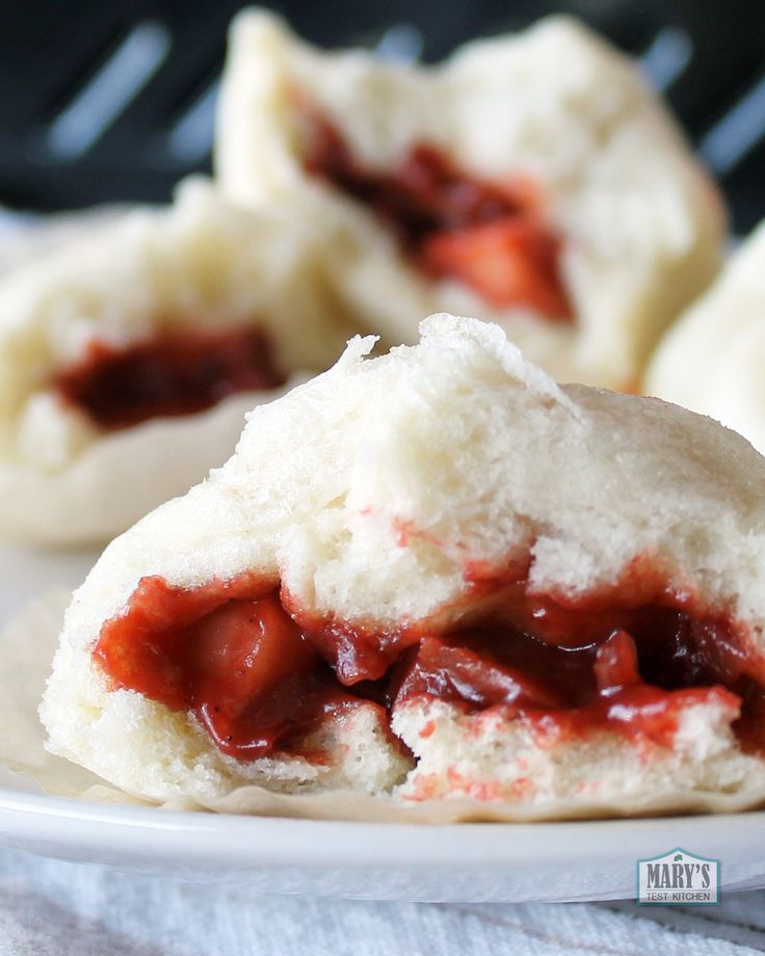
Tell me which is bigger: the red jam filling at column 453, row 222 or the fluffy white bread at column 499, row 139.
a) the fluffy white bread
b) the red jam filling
a) the fluffy white bread
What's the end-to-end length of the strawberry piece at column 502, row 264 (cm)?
2.0 centimeters
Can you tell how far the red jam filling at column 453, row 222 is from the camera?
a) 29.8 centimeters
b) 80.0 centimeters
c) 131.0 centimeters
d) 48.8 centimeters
a) 29.8 centimeters
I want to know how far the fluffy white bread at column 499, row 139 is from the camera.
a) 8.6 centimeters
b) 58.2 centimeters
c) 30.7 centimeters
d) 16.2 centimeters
c) 30.7 centimeters
